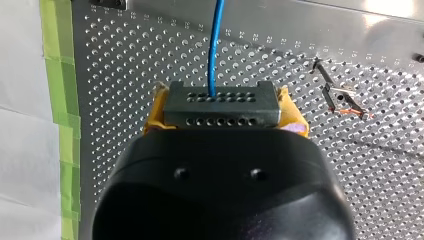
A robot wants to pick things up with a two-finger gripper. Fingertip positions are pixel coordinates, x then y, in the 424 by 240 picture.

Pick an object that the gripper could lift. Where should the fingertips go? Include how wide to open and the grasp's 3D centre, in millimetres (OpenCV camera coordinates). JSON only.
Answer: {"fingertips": [[336, 114], [350, 74]], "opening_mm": 50, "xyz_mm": [153, -33, 349]}

